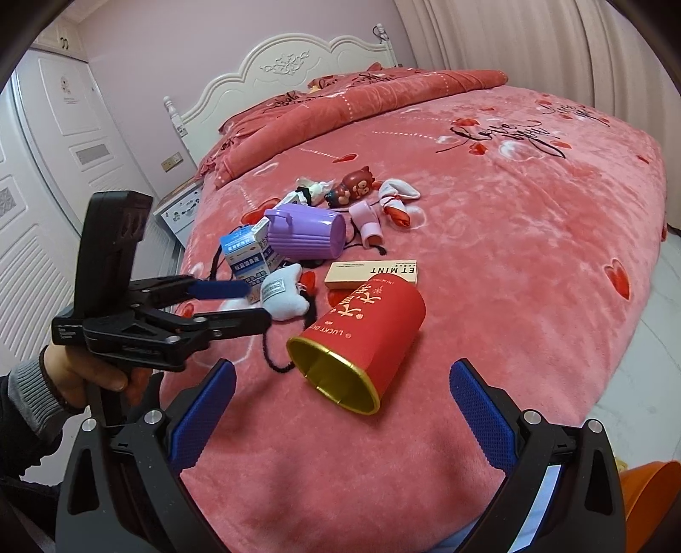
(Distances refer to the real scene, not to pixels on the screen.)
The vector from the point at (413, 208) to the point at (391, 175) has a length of 5.1 inches.
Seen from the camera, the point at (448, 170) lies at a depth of 14.5 inches.
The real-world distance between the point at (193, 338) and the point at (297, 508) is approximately 5.3 inches.
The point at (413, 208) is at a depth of 12.3 inches.
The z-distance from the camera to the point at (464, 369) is 3.9 inches.
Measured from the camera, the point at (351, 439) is 6.2 inches away.
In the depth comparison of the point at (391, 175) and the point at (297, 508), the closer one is the point at (297, 508).
